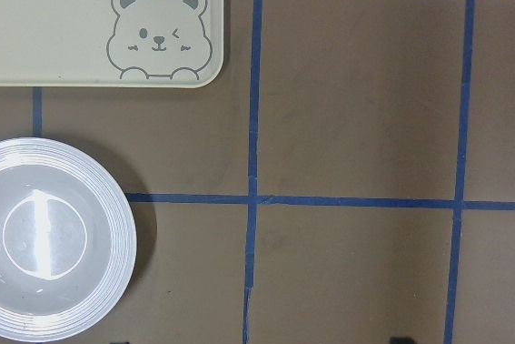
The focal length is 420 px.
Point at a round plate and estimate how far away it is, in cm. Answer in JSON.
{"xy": [35, 227], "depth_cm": 48.4}
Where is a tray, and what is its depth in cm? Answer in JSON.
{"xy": [7, 32], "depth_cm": 46.7}
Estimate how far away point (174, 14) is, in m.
0.468
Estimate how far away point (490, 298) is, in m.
0.501
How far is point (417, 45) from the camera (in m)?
0.475
